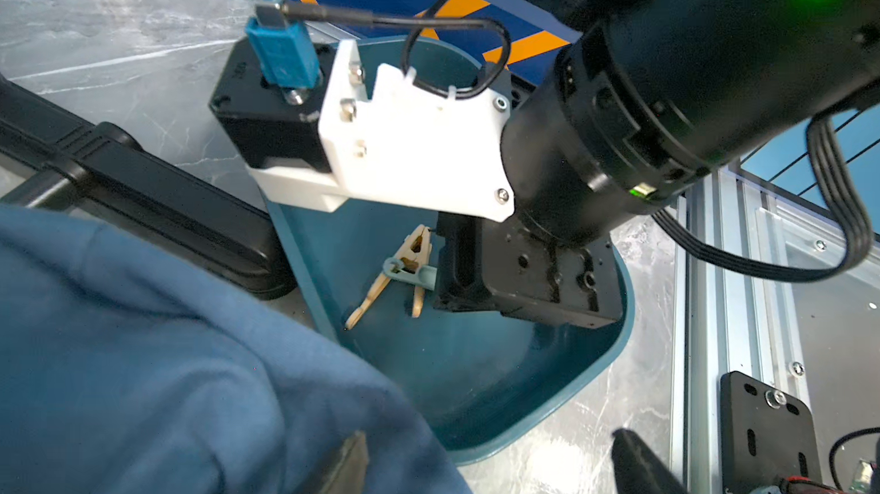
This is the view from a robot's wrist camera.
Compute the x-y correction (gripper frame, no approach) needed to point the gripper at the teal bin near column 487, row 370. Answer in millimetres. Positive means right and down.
[-4, 94]
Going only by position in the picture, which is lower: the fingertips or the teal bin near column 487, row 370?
the fingertips
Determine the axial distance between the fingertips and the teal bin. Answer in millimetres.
119
